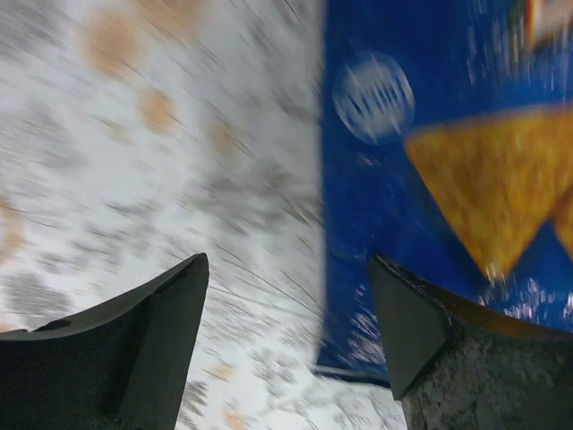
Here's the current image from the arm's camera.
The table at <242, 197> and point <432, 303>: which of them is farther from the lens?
The table at <242, 197>
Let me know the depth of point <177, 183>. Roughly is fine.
Around 191 mm
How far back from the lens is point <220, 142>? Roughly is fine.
Around 177 mm
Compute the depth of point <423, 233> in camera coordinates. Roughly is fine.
Around 169 mm
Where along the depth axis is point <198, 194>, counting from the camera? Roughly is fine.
Around 190 mm
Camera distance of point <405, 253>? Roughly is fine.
Around 174 mm
